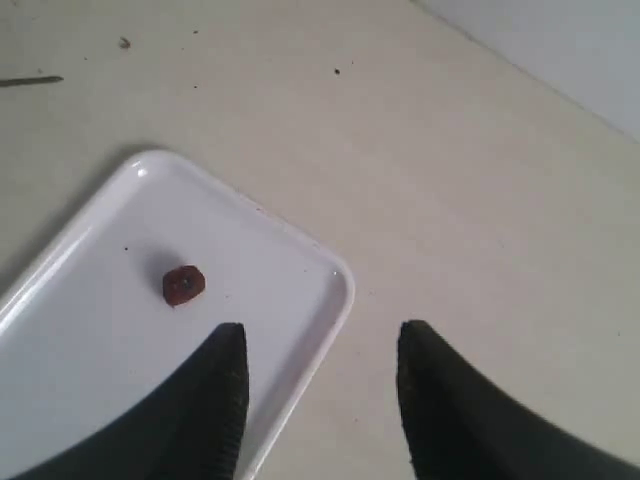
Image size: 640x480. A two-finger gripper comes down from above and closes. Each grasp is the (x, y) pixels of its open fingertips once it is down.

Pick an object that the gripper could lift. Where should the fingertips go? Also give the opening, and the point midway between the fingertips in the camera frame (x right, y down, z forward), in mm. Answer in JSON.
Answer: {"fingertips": [[178, 257], [192, 318]], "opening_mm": 43, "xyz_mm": [-91, 46, 338]}

